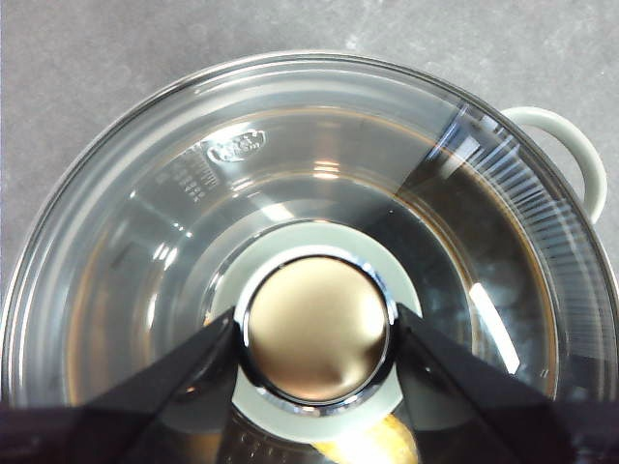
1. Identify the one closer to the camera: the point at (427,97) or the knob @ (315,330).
the knob @ (315,330)
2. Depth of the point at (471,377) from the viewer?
9 cm
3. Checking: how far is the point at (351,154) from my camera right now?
18 cm
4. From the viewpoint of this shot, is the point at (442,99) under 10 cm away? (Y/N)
N
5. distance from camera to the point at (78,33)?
35 cm
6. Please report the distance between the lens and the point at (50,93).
35 cm
